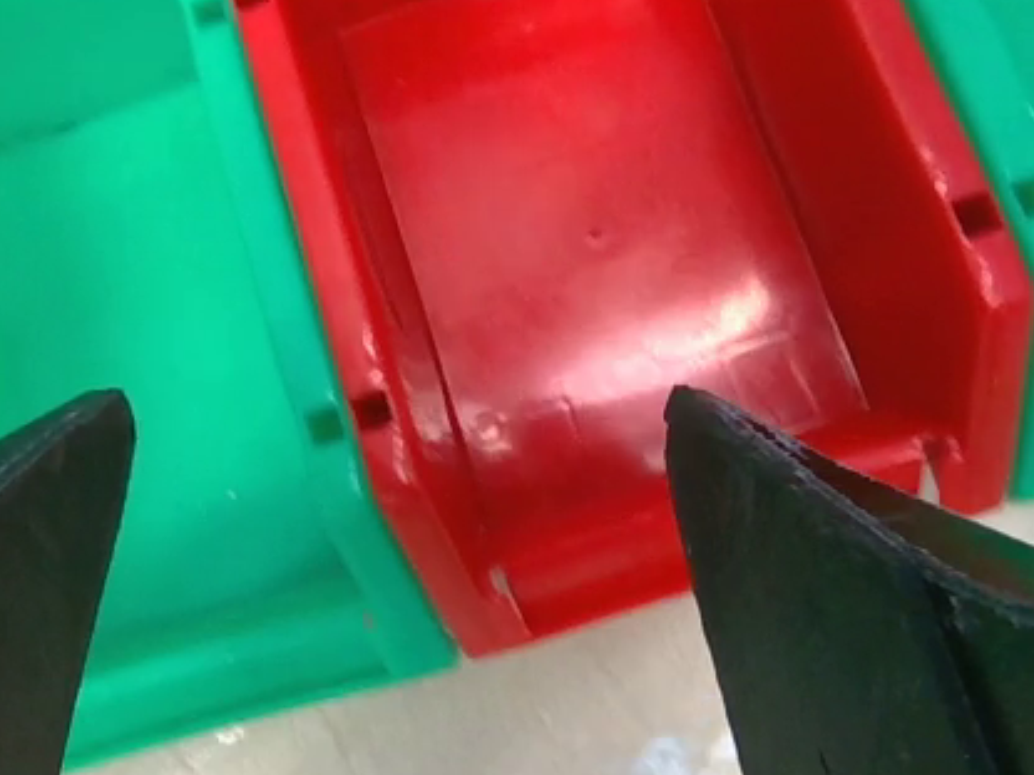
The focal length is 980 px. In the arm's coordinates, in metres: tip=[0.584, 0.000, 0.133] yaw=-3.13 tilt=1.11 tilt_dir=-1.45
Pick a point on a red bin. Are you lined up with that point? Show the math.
Red bin: pixel (617, 132)
Where the gripper would land if it went straight down: (437, 433)
Offset right in the picture ≈ 0.037 m
Offset up in the picture ≈ 0.084 m
Picture right, in the arm's axes = (cos(yaw), sin(yaw)) = (cos(-3.13), sin(-3.13)) = (-1.000, -0.012)
Picture up, in the arm's axes = (-sin(yaw), cos(yaw)) = (0.012, -1.000)
Move = offset right × picture right + offset up × picture up = 0.037 × (-1.000, -0.012) + 0.084 × (0.012, -1.000) = (-0.036, -0.084) m
New position = tip + move = (0.584, 0.000) + (-0.036, -0.084) = (0.548, -0.084) m
Distance to move = √((-0.036)² + (-0.084)²) = 0.091 m
Lined up (within 0.02 m)? 0.091 ≥ 0.02, so no
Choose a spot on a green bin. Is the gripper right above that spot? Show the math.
Green bin: pixel (3, 180)
Where the gripper would land if it went straight down: (437, 433)
Offset right in the picture ≈ -0.137 m
Offset up in the picture ≈ 0.080 m
Picture right, in the arm's axes = (cos(yaw), sin(yaw)) = (cos(-3.13), sin(-3.13)) = (-1.000, -0.012)
Picture up, in the arm's axes = (-sin(yaw), cos(yaw)) = (0.012, -1.000)
Move = offset right × picture right + offset up × picture up = -0.137 × (-1.000, -0.012) + 0.080 × (0.012, -1.000) = (0.138, -0.078) m
New position = tip + move = (0.584, 0.000) + (0.138, -0.078) = (0.722, -0.078) m
Distance to move = √(0.138² + (-0.078)²) = 0.159 m
Lined up (within 0.02 m)? 0.159 ≥ 0.02, so no
